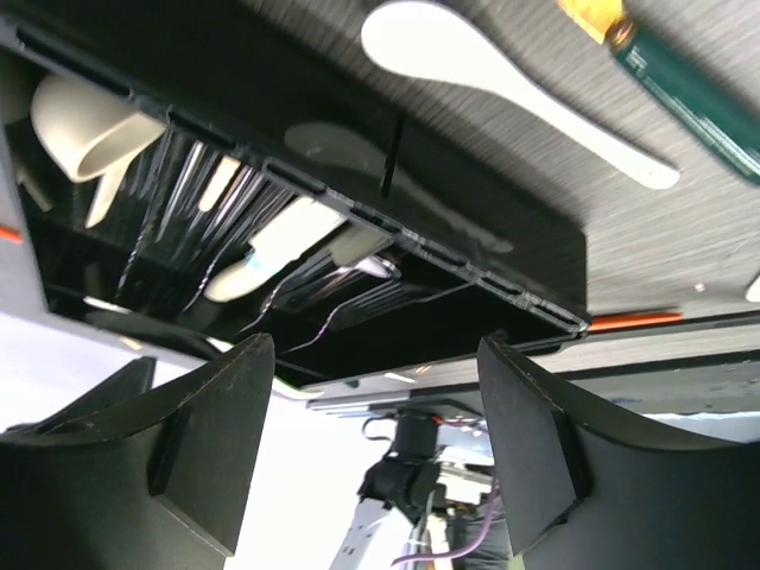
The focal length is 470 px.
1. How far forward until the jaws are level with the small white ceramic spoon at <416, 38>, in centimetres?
5.6 cm
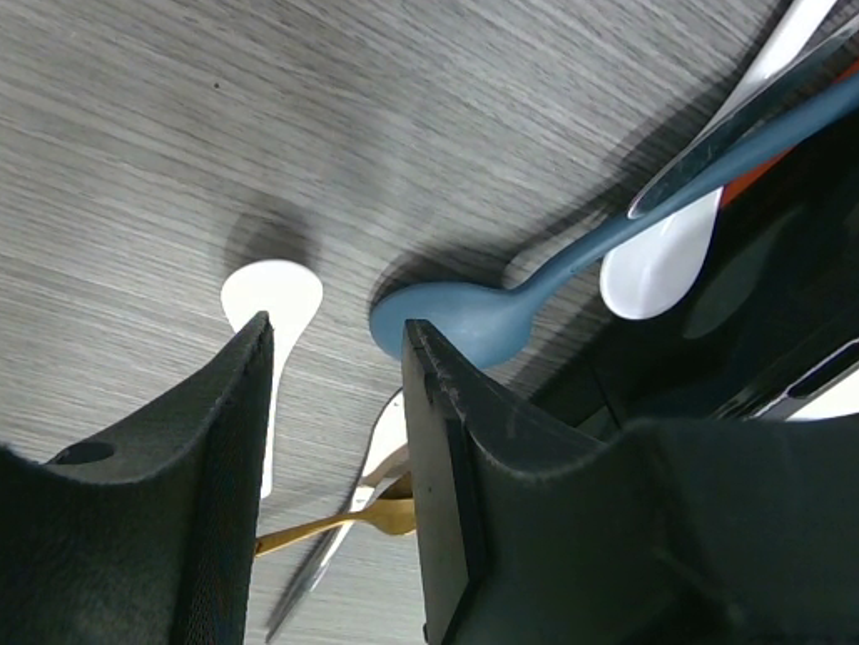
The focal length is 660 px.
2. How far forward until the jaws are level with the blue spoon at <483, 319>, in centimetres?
1.2 cm
